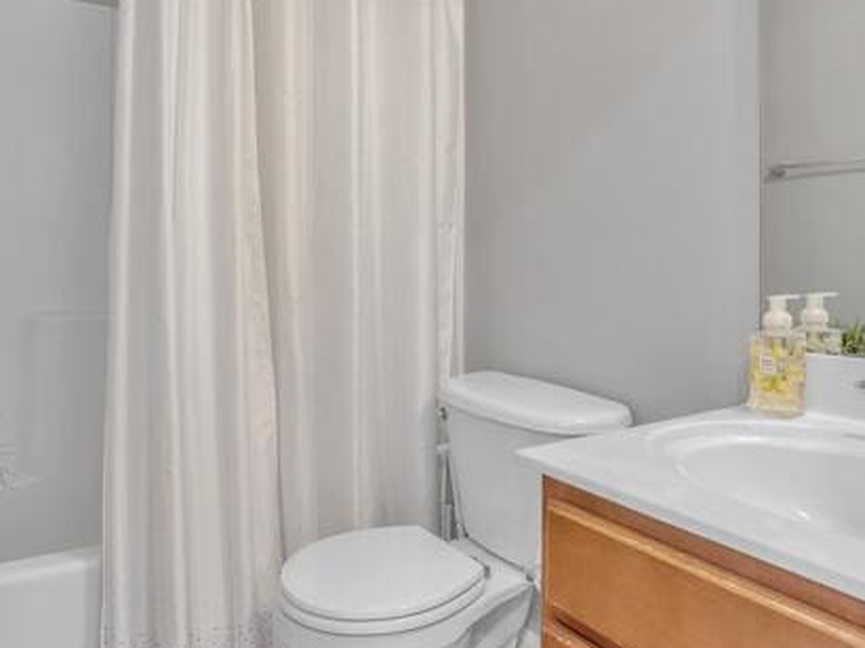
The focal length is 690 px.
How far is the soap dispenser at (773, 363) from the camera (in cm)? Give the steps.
Edge pixels: (779, 295), (776, 416)
Actual size: about 19.8 cm
Size in pixels = sqrt((779 - 776)^2 + (416 - 295)^2) = 121 px
Depth = focal length * actual size / size in pixels = 690 * 19.8 / 121 = 112.9 cm
